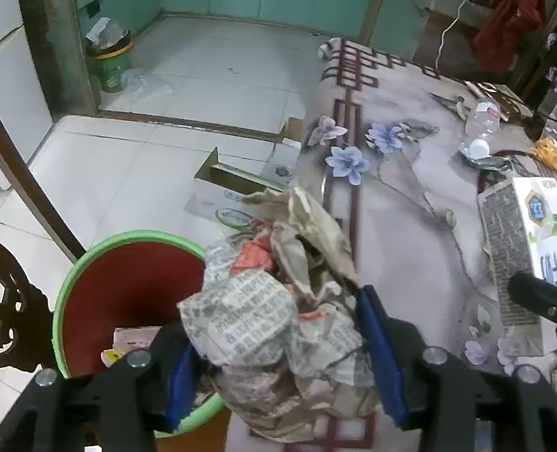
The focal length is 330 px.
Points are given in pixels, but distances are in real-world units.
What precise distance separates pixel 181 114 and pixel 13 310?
138.3 cm

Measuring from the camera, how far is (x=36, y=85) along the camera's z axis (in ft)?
3.830

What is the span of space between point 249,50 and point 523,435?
2303mm

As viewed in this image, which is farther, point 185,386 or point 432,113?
point 432,113

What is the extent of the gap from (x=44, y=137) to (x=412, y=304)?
177.8 centimetres

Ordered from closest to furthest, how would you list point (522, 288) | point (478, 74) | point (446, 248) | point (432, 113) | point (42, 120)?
point (522, 288) → point (446, 248) → point (432, 113) → point (478, 74) → point (42, 120)

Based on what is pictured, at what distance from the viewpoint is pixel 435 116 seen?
1.667 feet

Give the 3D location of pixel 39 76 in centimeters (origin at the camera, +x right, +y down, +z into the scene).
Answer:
(-127.8, -76.6, 127.9)

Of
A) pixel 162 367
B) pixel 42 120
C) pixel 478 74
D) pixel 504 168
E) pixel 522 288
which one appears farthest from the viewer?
pixel 42 120

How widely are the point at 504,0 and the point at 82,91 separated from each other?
1.892m

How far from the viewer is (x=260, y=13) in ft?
7.261

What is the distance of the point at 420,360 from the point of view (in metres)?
0.074

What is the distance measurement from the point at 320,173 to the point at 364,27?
2.987 feet

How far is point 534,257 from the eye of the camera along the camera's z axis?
0.481 feet

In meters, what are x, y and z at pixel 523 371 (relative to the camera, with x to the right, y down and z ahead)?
(0.063, 0.039, 0.062)

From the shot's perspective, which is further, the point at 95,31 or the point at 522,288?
the point at 95,31

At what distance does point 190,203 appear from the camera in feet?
4.104

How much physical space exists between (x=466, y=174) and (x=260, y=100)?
1.422 m

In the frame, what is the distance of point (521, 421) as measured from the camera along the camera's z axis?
0.047m

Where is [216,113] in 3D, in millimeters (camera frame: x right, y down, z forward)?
(-315, -558, 1568)

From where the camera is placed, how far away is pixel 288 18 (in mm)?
2224

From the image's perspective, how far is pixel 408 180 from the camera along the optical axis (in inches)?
16.00

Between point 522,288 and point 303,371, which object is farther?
point 522,288
